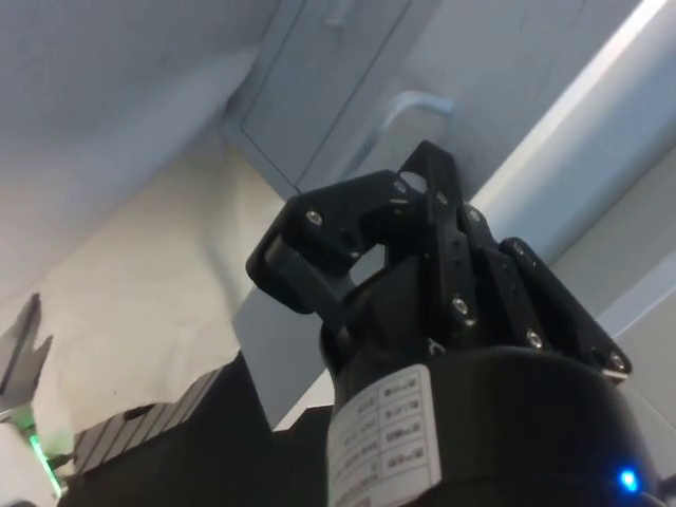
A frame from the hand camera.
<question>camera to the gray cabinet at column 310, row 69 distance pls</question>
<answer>Its depth is about 49.3 centimetres.</answer>
